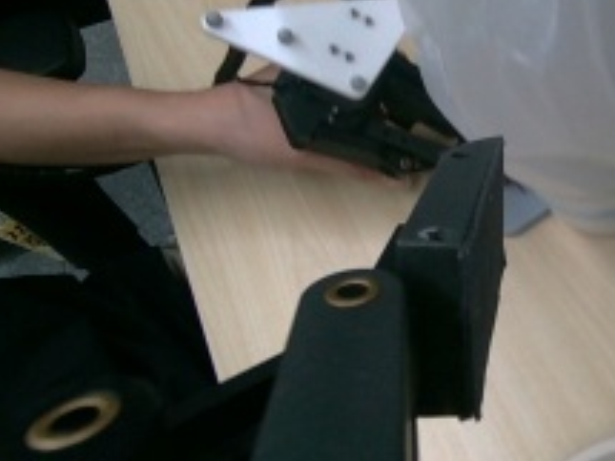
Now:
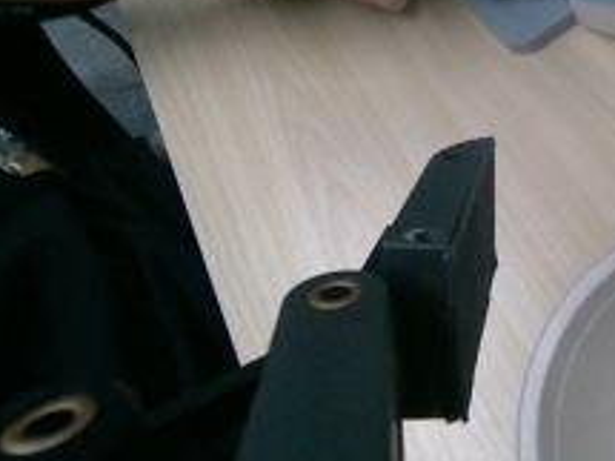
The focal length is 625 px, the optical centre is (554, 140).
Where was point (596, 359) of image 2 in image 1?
out of view
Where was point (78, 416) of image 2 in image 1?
on the gripper
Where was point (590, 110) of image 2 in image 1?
[561, 297]
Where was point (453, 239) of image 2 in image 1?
on the gripper
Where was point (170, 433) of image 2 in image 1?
on the gripper
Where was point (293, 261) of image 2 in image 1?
hidden
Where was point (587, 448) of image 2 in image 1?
out of view
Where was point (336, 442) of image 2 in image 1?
on the gripper
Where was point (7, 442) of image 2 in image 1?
on the gripper
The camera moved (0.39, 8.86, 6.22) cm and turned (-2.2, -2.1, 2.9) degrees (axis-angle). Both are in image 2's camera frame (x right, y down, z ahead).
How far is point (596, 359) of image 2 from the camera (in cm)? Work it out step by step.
In image 1: out of view, so can't triangulate
Depth by eye ≈ 21.0 cm
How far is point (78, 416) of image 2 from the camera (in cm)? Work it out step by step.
In image 1: it moves with the camera, so can't triangulate
Depth by eye ≈ 5.3 cm
